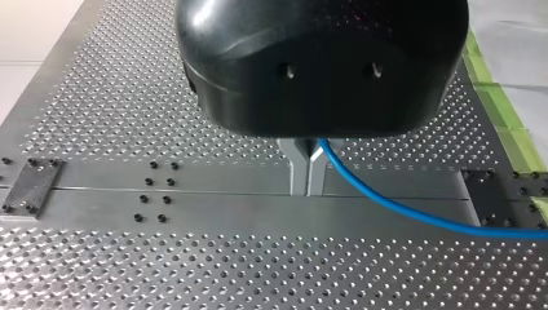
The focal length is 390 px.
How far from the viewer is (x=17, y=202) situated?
517 mm

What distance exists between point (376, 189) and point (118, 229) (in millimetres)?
350

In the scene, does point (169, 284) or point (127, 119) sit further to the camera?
point (127, 119)

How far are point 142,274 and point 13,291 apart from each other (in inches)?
5.63

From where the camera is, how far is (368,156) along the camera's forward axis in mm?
593

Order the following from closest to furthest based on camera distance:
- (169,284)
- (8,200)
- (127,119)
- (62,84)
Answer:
(169,284) → (8,200) → (127,119) → (62,84)

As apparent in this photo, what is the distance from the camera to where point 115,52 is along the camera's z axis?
29.57 inches

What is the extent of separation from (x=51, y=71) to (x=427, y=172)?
26.17 inches

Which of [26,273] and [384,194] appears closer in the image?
[26,273]

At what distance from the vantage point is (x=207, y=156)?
23.03 inches

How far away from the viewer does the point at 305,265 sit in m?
0.47

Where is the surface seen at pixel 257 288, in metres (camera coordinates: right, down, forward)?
(-0.024, 0.141, 0.457)

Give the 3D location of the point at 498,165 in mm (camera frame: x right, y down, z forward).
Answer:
(328, -2, 588)

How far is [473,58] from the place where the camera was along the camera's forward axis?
769 millimetres

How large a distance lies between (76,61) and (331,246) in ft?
1.90

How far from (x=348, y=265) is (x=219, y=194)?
196 millimetres

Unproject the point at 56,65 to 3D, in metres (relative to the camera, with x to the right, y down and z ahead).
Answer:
(-0.406, -0.187, 0.720)

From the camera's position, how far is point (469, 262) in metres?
0.48

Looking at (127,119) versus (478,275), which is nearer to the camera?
(478,275)

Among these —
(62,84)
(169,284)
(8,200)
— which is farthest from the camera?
(62,84)

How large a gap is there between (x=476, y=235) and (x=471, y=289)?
0.08m

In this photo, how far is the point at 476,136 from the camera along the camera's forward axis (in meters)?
0.63

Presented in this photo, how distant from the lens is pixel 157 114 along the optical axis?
0.64 metres
